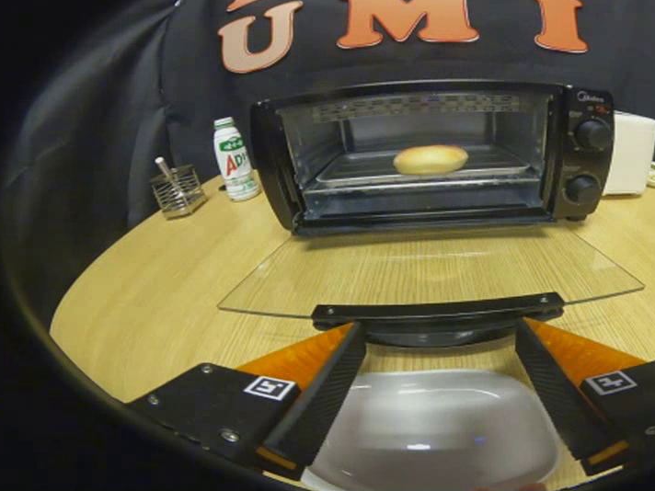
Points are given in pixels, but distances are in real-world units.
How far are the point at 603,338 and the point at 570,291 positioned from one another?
0.056 metres

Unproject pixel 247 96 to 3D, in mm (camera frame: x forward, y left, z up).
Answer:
(819, 298, 508)

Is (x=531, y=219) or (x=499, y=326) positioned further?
(x=531, y=219)

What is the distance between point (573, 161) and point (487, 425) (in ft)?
0.799

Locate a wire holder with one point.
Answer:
[177,189]

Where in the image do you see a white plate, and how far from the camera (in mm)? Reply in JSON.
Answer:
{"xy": [435, 428], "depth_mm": 122}

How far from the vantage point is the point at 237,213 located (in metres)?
0.499

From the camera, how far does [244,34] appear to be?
2.283 ft

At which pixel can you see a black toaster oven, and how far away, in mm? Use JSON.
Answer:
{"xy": [585, 162], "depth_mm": 176}

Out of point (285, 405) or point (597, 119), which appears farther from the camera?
point (597, 119)

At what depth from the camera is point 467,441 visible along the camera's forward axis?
4.23 inches

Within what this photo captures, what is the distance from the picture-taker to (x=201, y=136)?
0.961 meters

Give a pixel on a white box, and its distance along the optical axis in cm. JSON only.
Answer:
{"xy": [631, 153], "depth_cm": 20.2}

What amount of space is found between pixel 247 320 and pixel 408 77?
73.1 cm

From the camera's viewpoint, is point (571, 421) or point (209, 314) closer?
point (571, 421)

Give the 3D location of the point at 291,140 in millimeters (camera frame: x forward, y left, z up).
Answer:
(283, 42, 116)

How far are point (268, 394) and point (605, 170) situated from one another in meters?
0.305

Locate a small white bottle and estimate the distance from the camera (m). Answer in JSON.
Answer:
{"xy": [235, 159], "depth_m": 0.515}

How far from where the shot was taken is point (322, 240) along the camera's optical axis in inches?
13.45

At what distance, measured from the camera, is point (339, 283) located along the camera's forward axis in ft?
0.860

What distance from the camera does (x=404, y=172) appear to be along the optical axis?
276 millimetres

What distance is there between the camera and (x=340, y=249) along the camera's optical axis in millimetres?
312
